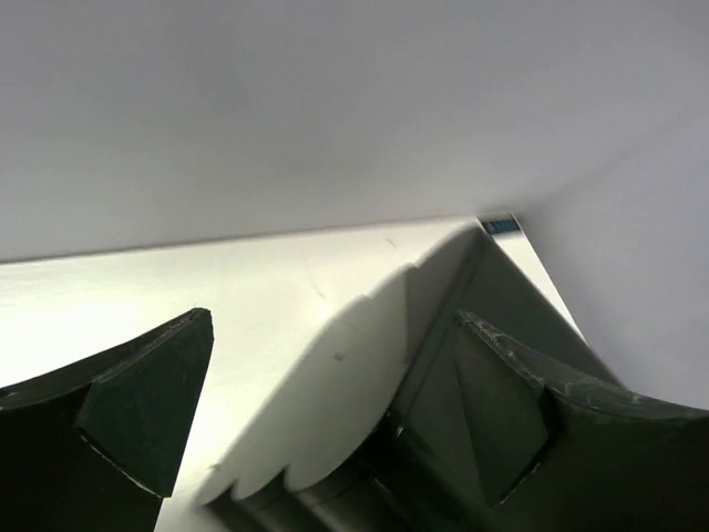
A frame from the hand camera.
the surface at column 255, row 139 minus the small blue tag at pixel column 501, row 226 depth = -40 cm
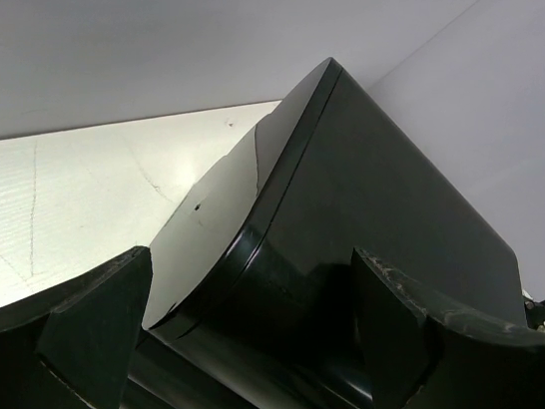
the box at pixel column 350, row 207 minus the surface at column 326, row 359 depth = 4 cm
